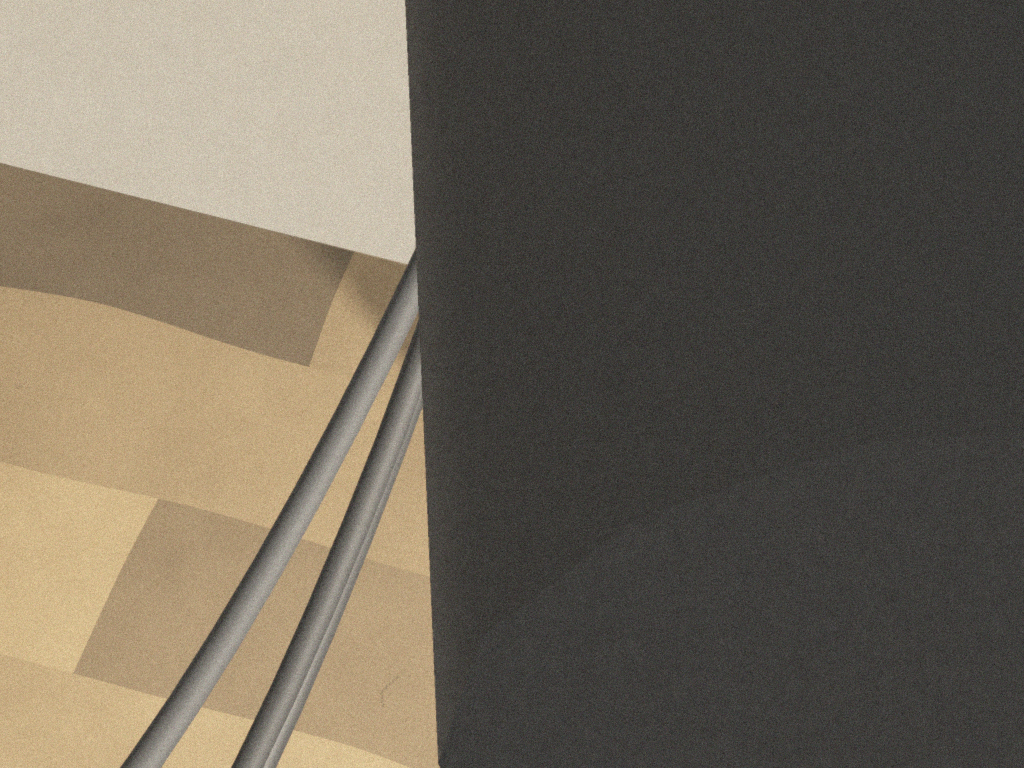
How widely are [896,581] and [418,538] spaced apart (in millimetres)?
657

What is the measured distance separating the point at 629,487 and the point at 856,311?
0.02m

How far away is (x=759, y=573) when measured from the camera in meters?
0.26

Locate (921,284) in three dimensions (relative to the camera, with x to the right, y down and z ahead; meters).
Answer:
(0.032, -0.008, 0.254)

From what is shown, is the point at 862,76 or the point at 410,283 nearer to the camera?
the point at 862,76

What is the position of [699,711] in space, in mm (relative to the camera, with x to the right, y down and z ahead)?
(16, 28, 274)

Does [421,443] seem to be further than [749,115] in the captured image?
Yes

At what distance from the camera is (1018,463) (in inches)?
9.77

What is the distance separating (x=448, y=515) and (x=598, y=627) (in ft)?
0.08

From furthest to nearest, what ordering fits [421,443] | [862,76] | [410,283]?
[421,443] > [410,283] > [862,76]

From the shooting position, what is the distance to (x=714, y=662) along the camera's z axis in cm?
26.8

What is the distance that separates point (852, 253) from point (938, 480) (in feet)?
0.07

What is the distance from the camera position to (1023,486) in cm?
25.1

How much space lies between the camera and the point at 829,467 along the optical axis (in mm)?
247

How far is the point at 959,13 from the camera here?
272 mm

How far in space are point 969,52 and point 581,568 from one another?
0.179 ft

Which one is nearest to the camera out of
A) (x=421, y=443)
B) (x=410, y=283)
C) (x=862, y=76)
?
(x=862, y=76)

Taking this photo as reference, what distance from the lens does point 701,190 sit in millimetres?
267

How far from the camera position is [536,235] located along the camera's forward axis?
27.9 cm

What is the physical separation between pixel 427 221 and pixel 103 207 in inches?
27.29

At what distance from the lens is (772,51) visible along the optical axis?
27.2 centimetres

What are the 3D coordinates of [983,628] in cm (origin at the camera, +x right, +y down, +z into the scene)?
(3.9, 2.0, 26.6)
